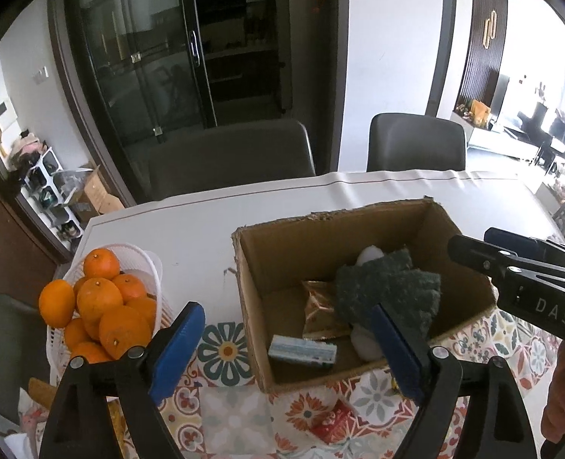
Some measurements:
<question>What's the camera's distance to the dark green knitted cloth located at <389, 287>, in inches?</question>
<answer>8.6 in</answer>
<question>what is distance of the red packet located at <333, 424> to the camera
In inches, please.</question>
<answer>7.8 in</answer>
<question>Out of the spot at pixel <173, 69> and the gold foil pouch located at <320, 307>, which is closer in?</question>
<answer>the gold foil pouch located at <320, 307></answer>
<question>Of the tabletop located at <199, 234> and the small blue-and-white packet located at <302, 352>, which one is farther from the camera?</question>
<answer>the tabletop</answer>
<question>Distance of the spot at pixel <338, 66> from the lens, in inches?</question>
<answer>38.6 in</answer>
